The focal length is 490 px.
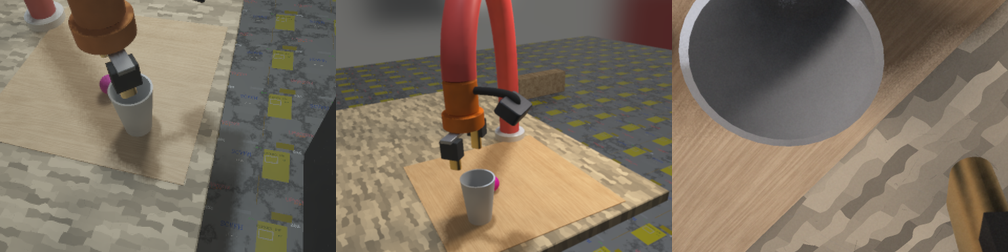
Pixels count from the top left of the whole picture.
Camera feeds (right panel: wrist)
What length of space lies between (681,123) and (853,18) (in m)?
0.14

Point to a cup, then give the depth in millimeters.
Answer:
(783,44), 227 millimeters

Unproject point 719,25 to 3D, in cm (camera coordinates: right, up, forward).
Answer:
(-4.6, 3.9, 18.7)

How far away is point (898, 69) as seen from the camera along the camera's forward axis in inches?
10.56

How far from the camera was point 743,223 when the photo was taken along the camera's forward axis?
0.33 m

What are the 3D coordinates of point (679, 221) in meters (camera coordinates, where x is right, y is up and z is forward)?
(-0.106, -0.063, 0.331)

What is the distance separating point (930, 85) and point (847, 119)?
0.378 feet

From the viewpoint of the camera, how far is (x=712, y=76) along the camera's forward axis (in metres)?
0.18

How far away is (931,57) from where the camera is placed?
0.26m

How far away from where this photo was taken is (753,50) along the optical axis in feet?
0.69

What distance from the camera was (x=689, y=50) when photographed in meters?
0.16

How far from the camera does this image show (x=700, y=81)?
0.17 meters

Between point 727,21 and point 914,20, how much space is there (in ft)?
0.33

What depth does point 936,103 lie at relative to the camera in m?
0.28
